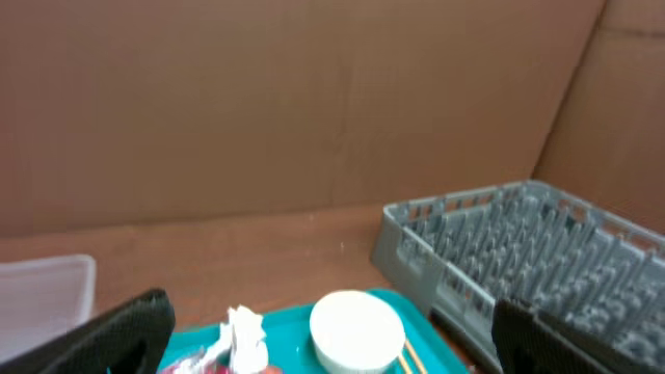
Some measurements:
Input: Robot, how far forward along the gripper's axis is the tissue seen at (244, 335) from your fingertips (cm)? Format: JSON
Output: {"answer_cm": 20.1}
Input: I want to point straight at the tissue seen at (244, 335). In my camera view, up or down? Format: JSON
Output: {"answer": "down"}
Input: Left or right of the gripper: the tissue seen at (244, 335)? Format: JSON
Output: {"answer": "left"}
